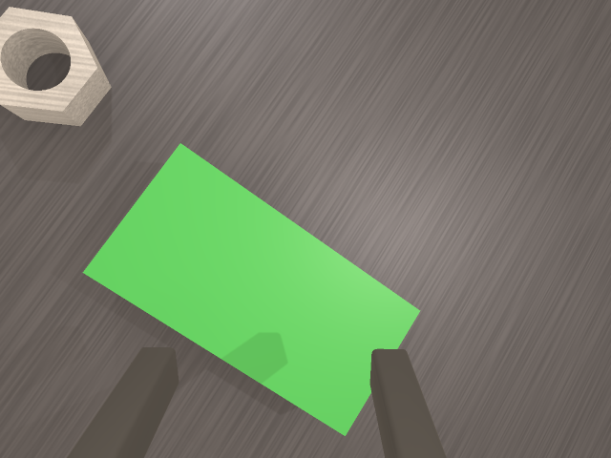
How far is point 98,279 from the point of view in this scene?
0.458 ft

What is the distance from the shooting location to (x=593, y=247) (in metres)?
0.228

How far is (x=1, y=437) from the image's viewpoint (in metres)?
0.167

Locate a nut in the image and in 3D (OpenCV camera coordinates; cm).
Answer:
(36, 42), at (-11.1, -7.7, 16.7)

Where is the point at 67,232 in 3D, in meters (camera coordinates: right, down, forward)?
(-0.104, 0.001, 0.176)

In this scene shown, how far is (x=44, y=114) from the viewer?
0.536 feet

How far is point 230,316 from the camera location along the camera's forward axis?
0.484ft

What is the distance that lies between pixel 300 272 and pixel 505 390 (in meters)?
0.142

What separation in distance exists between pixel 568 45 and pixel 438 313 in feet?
0.561

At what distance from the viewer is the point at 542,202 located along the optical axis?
223mm

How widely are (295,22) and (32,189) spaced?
0.143m

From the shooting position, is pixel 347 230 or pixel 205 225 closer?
pixel 205 225

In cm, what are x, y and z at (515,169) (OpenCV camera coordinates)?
(11.4, -3.3, 22.0)

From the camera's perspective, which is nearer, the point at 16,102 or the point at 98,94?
the point at 16,102

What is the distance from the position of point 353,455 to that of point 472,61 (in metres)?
0.213

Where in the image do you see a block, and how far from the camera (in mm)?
(253,288), 150 mm

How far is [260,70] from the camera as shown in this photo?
19.5cm

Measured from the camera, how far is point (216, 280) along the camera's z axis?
147 mm

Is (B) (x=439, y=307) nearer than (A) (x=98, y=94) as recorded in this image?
No
